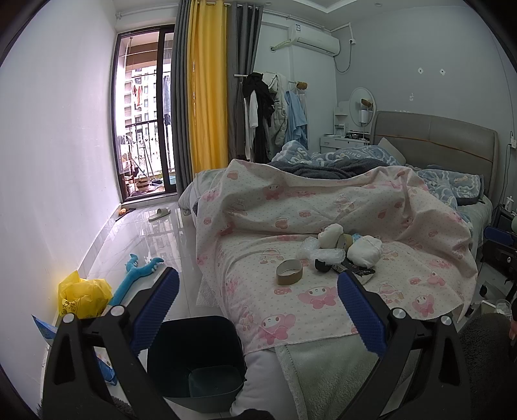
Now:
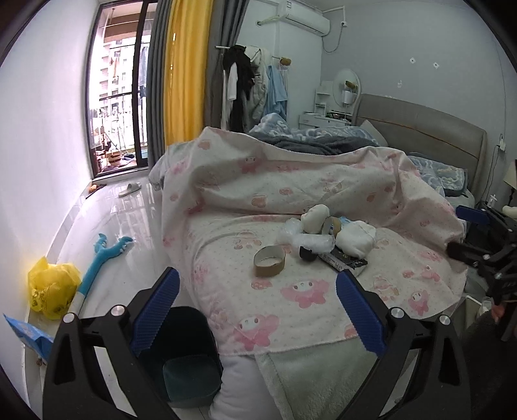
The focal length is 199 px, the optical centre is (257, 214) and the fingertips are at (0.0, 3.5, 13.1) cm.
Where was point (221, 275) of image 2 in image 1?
[249, 285]
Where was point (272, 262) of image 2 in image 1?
[291, 272]
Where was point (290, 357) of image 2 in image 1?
[304, 348]
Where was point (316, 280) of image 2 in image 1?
[329, 287]
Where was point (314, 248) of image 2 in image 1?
[327, 260]
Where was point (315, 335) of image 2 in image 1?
[325, 330]
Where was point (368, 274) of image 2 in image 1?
[376, 282]
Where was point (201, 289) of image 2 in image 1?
[231, 299]
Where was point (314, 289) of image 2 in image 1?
[326, 294]
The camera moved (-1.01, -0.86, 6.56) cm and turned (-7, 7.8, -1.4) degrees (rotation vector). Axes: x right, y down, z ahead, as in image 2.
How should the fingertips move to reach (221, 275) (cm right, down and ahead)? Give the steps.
In image 1: (249, 285)
Lens distortion: small
Without the rotation = (249, 285) rotated by (7, -7.8, 1.4) degrees = (221, 259)
Parallax in y = 259 - 275 = -16 px
Pixels from centre = 259 - 214 = 45 px
Depth = (focal length * move down - pixels from centre * move ahead) / parallax = (199 * (-0.86) - 45 * 6.56) / (-16) = (-171.14 - 295.2) / (-16) = -466.34 / (-16) = 29.1 cm
Right of the camera: about -5.4 cm
Down from the camera: about 9.4 cm
Offset = (right, down, depth) - fingertips = (-5.4, 9.4, 29.1) - (0.0, 3.5, 13.1) = (-5.4, 5.9, 16.0) cm
Between the fingers? no
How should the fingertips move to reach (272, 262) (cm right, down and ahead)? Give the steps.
In image 1: (291, 272)
Lens distortion: too large to triangulate
Estimated depth: about 28.6 cm
Right of the camera = (x - centre x) * depth / focal length = (272 - 257) * 28.6 / 199 = 2.2 cm
Down from the camera = (y - centre y) * depth / focal length = (262 - 214) * 28.6 / 199 = 6.9 cm
Offset = (right, down, depth) - fingertips = (2.2, 6.9, 28.6) - (0.0, 3.5, 13.1) = (2.2, 3.4, 15.5) cm
Between the fingers? no
